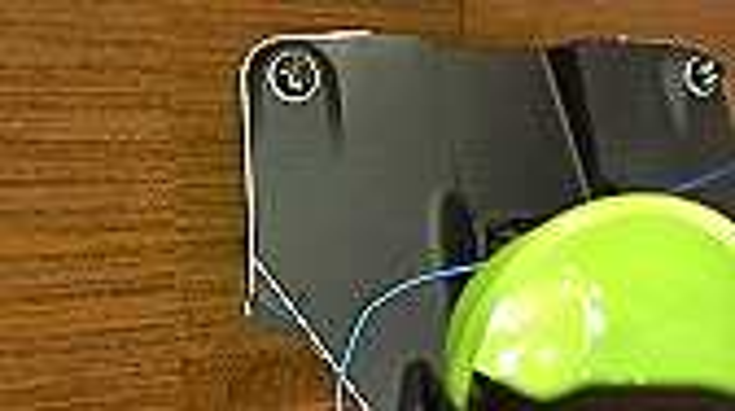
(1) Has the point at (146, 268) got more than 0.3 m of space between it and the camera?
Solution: Yes.
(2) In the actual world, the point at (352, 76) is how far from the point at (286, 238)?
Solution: 0.20 m.
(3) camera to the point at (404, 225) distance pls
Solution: 0.43 m.
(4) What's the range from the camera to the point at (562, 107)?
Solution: 0.54 m.
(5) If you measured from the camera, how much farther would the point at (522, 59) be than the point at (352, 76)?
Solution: 0.10 m.
